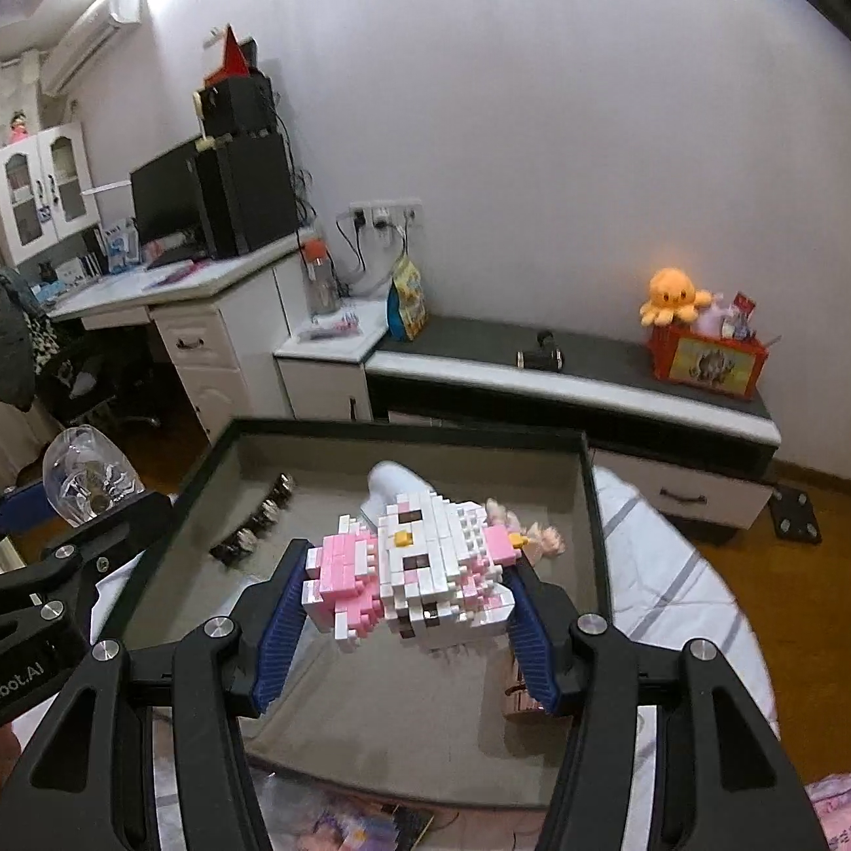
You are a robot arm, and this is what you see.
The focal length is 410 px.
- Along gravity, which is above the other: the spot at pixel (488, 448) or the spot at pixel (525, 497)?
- The spot at pixel (488, 448) is higher.
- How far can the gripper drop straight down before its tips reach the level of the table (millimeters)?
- The drop is 119 mm.
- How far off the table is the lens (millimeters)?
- It's 233 mm up.
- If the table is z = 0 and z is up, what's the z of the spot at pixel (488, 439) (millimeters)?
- Its height is 42 mm.
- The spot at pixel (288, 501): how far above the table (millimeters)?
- It's 0 mm up.
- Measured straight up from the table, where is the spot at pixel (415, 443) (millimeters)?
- Its height is 36 mm.
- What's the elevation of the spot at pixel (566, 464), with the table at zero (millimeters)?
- It's 30 mm up.
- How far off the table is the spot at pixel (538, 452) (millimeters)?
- It's 36 mm up.
